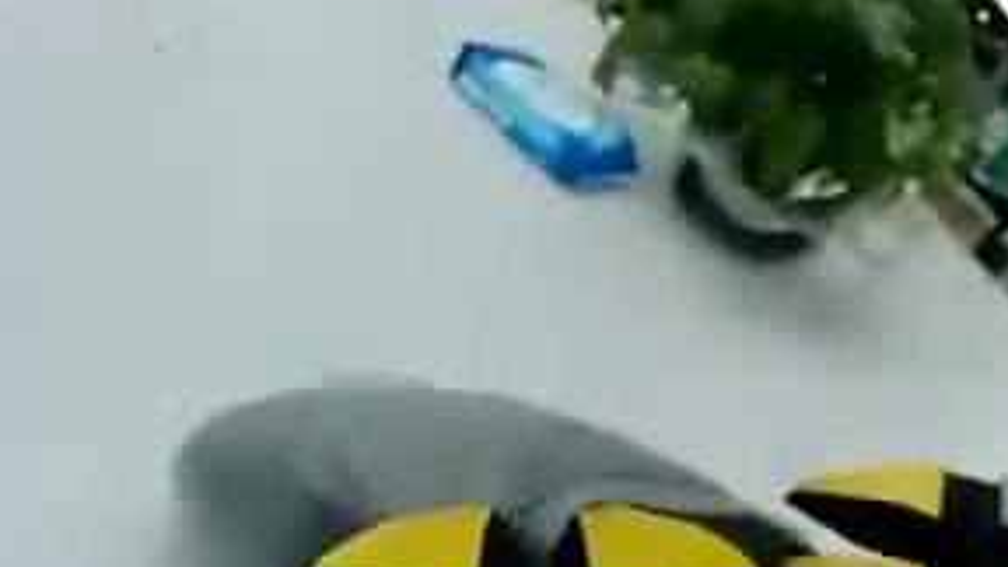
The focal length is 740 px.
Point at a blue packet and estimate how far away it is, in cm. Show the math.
Location: (547, 113)
Edge pixels: (472, 42), (623, 183)
Span in the image = sqrt((623 - 472)^2 + (183 - 42)^2) = 207 px
Real span ≈ 18.6 cm
Distance = focal length * real span / span in the image = 740 * 18.6 / 207 = 66.5 cm
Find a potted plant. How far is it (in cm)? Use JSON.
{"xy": [820, 64], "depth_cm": 59.9}
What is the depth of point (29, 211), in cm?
28.3
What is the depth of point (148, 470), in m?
0.227
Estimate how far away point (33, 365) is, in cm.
23.0
